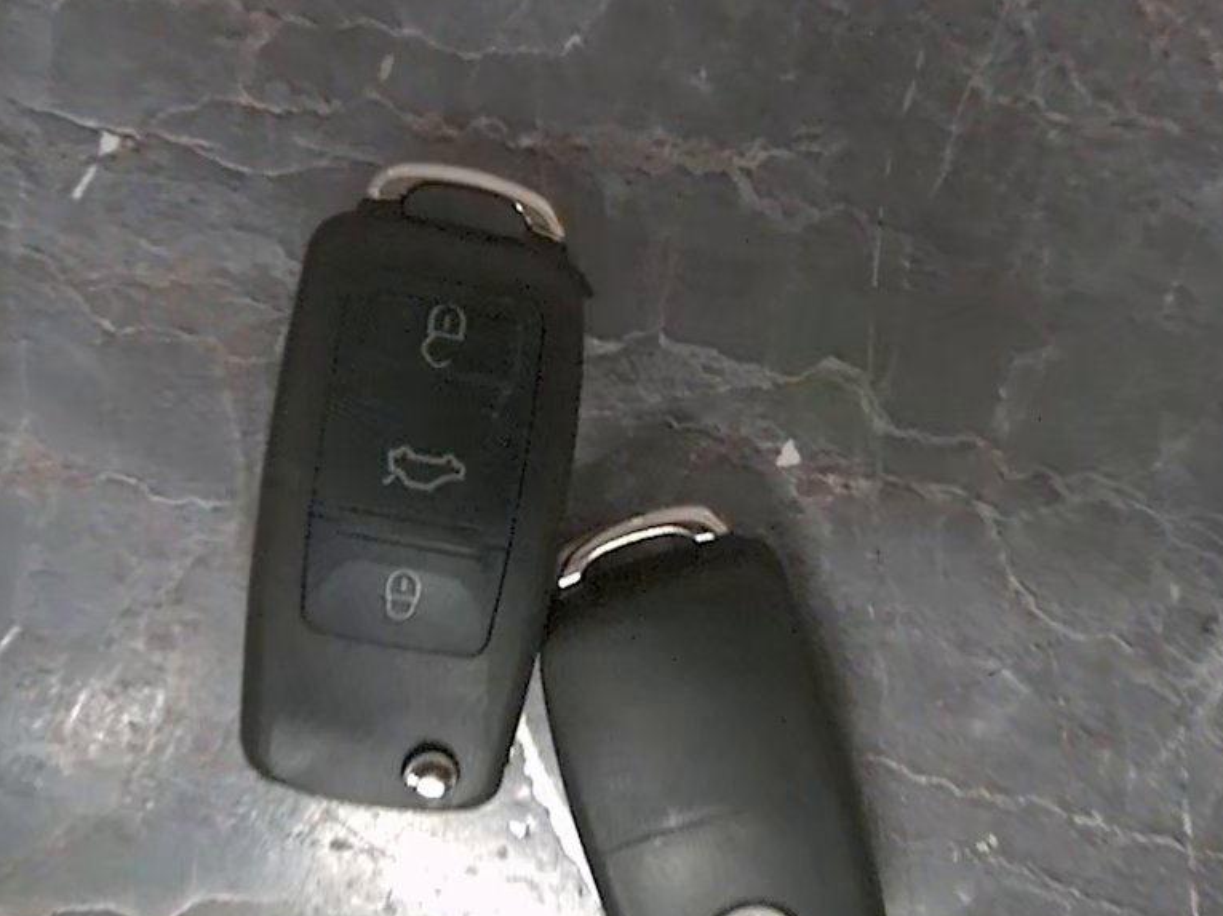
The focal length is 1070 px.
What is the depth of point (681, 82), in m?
0.12
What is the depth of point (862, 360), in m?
0.13
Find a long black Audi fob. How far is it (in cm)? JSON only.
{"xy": [426, 406], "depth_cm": 11.5}
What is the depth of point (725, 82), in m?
0.12
